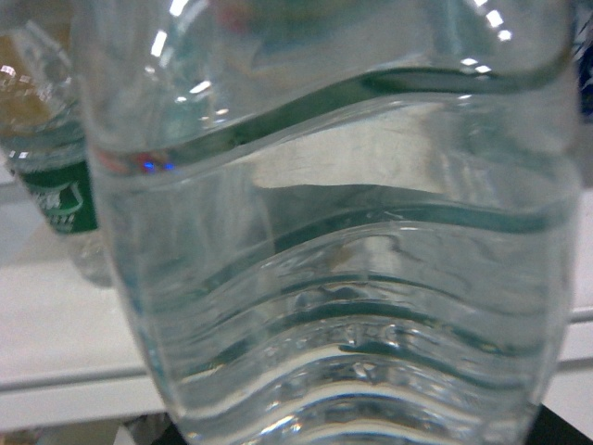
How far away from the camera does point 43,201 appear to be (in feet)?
0.865

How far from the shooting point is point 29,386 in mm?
251

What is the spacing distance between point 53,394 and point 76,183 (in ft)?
0.475

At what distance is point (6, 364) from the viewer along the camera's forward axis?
26.2cm

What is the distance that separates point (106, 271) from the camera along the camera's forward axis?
31.2cm

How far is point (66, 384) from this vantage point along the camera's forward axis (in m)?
0.251

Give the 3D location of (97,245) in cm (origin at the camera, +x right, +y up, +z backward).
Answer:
(-16.3, -1.2, -29.3)

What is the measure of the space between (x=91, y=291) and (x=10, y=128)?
0.469 ft

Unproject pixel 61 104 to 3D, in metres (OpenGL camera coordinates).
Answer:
(-0.153, 0.080, -0.233)

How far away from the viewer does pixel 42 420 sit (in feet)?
0.845

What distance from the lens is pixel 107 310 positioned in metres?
0.296

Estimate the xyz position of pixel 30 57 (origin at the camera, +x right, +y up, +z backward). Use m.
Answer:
(-0.167, 0.106, -0.225)

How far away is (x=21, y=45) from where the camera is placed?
0.223m

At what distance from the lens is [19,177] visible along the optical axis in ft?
0.844

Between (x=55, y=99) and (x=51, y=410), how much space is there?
8.23 inches

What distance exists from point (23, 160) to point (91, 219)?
56 millimetres
